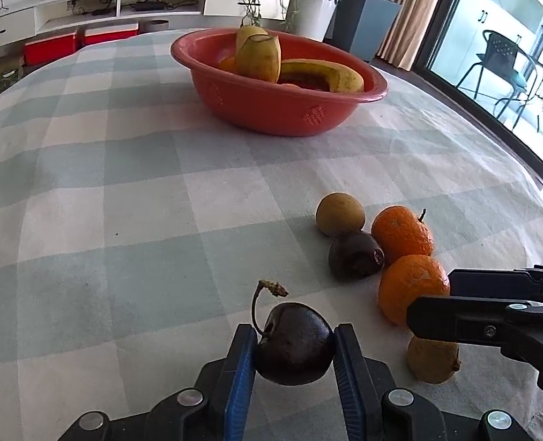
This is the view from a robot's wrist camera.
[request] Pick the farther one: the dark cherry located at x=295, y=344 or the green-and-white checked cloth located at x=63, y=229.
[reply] green-and-white checked cloth
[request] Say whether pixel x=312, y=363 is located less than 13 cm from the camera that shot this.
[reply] yes
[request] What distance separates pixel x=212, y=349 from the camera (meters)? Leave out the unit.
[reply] 0.136
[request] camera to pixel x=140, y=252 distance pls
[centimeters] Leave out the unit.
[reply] 16.5
